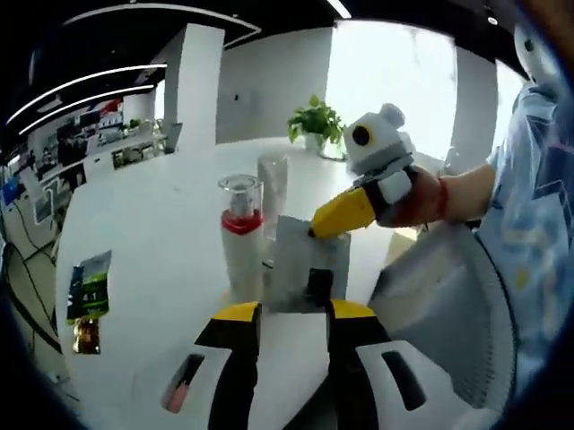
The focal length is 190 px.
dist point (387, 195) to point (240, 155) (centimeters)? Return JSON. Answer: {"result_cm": 93.7}
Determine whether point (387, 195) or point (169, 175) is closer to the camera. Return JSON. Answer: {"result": "point (387, 195)"}
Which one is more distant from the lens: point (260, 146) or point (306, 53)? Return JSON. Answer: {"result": "point (306, 53)"}
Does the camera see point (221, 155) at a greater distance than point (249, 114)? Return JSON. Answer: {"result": false}
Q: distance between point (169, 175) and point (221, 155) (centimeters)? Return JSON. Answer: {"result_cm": 35.8}
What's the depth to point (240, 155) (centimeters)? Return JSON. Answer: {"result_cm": 95.3}
